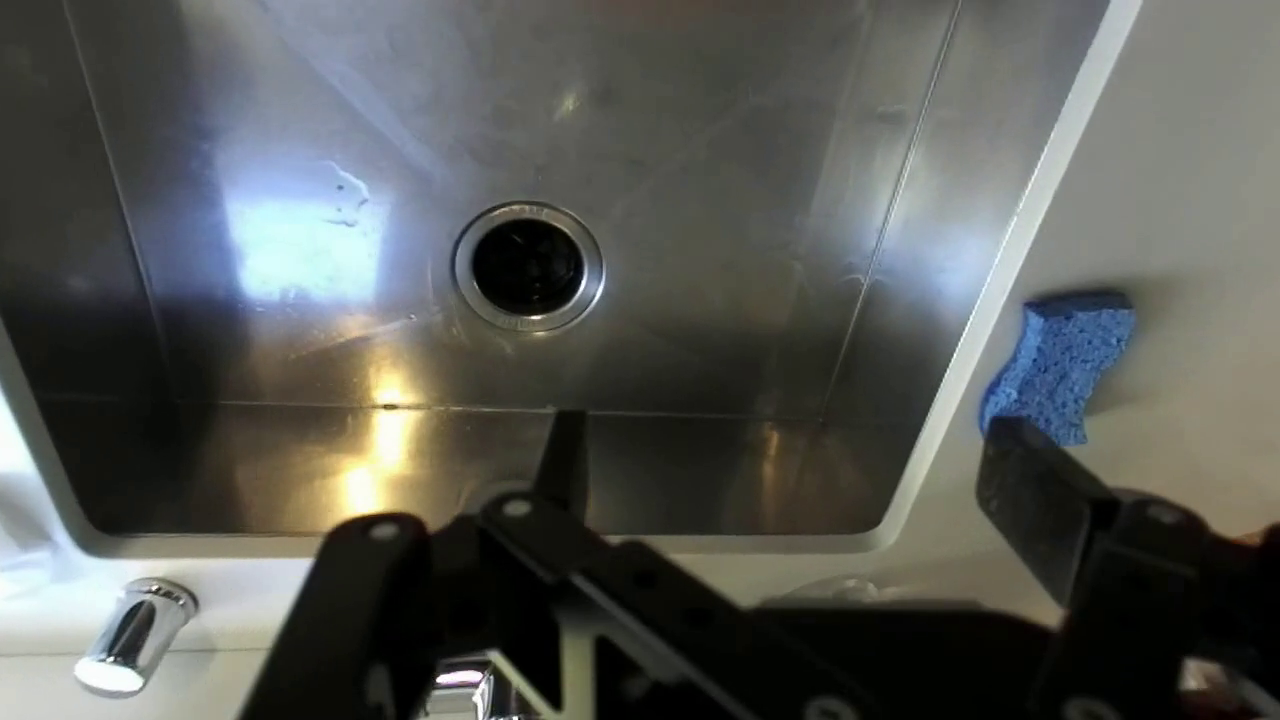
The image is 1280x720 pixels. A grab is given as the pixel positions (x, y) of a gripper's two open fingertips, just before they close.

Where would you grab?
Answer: [[1020, 407], [1052, 292]]

